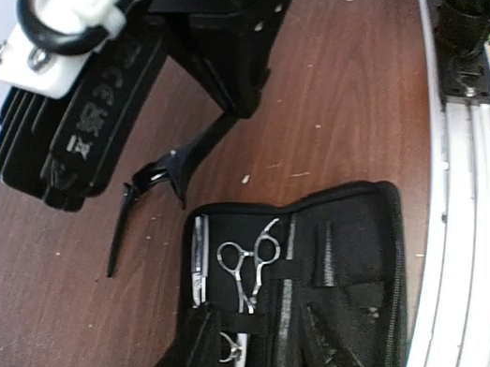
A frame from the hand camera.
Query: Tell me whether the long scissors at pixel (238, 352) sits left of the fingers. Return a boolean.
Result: True
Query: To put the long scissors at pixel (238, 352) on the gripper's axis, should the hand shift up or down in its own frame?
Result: down
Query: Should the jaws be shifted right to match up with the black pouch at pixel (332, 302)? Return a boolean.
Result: True
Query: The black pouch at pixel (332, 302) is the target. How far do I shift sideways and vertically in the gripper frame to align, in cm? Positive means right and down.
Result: [5.6, 10.6]
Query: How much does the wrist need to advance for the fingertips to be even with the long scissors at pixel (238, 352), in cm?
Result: 7.9
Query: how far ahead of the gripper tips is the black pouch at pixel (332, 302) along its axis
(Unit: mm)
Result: 89
